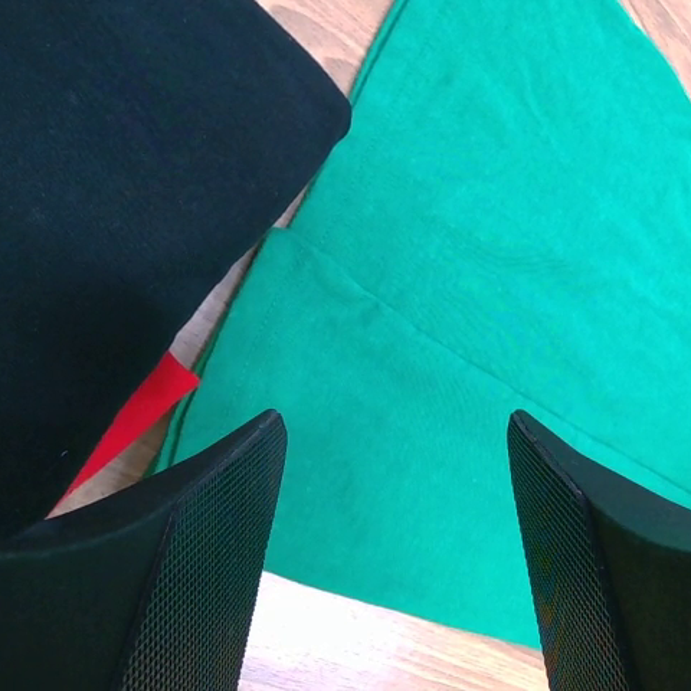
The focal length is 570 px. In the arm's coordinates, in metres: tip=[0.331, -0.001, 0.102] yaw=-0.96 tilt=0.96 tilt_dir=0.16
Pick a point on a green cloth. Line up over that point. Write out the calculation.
Green cloth: pixel (530, 233)
Spot straight below the gripper: (287, 392)
Offset right in the picture ~ 0.125 m
Offset up in the picture ~ 0.072 m
Picture right, in the arm's axes = (cos(yaw), sin(yaw)) = (cos(-0.96), sin(-0.96)) = (0.574, -0.819)
Picture up, in the arm's axes = (-sin(yaw), cos(yaw)) = (0.819, 0.574)
Move = offset right * picture right + offset up * picture up = 0.125 * (0.574, -0.819) + 0.072 * (0.819, 0.574) = (0.131, -0.061) m
New position = tip + move = (0.331, -0.001) + (0.131, -0.061) = (0.462, -0.062) m
Length of the move = sqrt(0.131**2 + (-0.061)**2) = 0.145 m
Lined up to begin with (within 0.02 m)? 0.145 >= 0.02, so no
